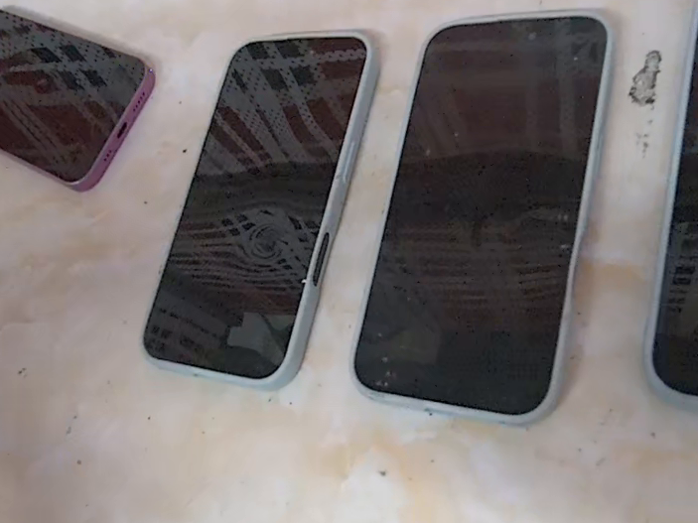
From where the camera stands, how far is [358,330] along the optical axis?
24.4cm

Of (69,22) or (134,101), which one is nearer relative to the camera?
(134,101)

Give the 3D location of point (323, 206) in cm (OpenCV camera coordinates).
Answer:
(-1.1, -1.9, 27.2)

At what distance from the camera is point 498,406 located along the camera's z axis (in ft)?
0.709

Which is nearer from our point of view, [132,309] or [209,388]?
[209,388]

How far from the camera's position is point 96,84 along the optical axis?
354 mm

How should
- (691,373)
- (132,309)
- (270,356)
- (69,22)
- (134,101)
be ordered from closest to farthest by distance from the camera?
(691,373) < (270,356) < (132,309) < (134,101) < (69,22)

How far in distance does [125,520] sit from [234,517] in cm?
4.9

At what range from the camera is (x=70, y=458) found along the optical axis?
0.275 metres

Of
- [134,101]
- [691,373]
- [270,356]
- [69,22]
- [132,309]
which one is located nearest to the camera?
[691,373]

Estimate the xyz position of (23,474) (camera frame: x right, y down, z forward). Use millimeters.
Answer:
(-144, 89, 280)

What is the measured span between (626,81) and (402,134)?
3.29 inches

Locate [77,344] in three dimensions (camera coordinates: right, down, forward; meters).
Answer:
(-0.124, 0.037, 0.300)

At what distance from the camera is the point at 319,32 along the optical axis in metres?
0.326

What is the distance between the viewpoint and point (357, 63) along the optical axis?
0.967 ft

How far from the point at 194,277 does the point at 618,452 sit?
0.174 meters

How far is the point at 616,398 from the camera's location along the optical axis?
8.46 inches

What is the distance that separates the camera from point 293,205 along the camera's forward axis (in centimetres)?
27.7

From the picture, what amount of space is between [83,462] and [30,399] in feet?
0.150

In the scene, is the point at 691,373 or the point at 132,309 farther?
the point at 132,309

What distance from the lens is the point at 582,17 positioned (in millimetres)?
266

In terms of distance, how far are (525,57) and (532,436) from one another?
13.5 centimetres

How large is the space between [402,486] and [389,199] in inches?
4.00
